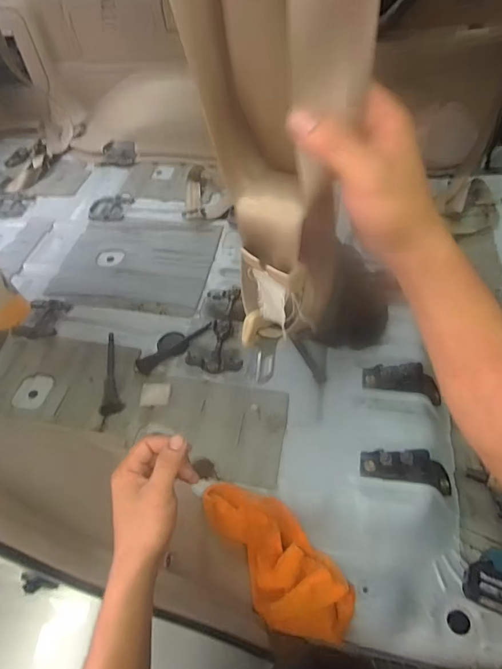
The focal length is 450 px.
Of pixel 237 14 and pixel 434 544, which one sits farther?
pixel 434 544

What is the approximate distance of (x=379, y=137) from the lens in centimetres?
28.4

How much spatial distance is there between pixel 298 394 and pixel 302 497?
0.693ft

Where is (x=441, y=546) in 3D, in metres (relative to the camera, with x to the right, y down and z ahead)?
(0.350, 0.390, 0.834)

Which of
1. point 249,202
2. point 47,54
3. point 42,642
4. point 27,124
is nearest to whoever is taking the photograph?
point 249,202

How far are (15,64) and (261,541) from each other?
5.414 ft

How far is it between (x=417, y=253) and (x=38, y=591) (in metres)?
0.540

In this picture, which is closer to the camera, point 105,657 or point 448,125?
point 105,657

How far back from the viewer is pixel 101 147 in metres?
1.586

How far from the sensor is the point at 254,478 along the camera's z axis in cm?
83.9

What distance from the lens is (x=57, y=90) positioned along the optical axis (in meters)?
1.600

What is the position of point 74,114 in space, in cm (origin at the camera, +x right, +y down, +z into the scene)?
(-64.1, -79.6, 164.2)

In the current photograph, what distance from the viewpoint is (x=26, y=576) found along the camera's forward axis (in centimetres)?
51.1

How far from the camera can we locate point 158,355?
39.68 inches

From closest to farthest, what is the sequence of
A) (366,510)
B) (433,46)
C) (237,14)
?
(237,14) < (366,510) < (433,46)

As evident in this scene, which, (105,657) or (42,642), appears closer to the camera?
(105,657)

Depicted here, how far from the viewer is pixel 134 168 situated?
153.2 centimetres

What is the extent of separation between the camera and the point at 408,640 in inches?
30.98

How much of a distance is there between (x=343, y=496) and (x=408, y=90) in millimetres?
1262

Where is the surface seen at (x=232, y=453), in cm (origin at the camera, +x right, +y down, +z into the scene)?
(-3.5, 23.0, 87.9)

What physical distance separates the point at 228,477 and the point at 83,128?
1.391m

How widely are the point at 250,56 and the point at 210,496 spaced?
0.703m

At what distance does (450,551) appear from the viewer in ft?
2.734
